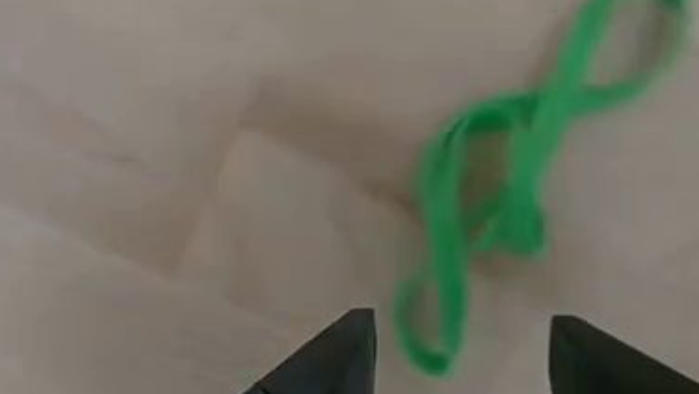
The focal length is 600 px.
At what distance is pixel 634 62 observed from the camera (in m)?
0.123

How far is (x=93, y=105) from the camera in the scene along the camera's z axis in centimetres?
12.0

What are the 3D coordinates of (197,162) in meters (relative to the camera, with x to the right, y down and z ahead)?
(-0.029, -0.007, 0.122)

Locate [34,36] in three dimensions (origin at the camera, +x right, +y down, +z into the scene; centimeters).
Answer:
(-5.7, -2.9, 11.9)

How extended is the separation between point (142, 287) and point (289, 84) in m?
0.050

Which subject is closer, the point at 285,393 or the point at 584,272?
the point at 285,393

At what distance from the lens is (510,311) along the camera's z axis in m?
0.129

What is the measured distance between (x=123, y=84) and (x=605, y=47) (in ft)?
0.316

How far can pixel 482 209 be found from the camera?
12.5 cm

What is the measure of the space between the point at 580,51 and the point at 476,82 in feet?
0.074

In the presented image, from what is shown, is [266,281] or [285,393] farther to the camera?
[266,281]

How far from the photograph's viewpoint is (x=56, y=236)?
12.3 cm

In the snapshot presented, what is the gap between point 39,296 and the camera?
4.89 inches

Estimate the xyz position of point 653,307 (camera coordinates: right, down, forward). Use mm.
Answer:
(69, 25, 130)

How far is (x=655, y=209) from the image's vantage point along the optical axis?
0.418 ft

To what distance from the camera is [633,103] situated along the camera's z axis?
0.124 meters

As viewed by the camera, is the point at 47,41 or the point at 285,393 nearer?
the point at 285,393

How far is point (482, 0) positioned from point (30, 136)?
0.091 meters

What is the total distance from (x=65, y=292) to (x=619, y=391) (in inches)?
4.09

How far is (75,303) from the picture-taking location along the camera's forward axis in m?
0.125
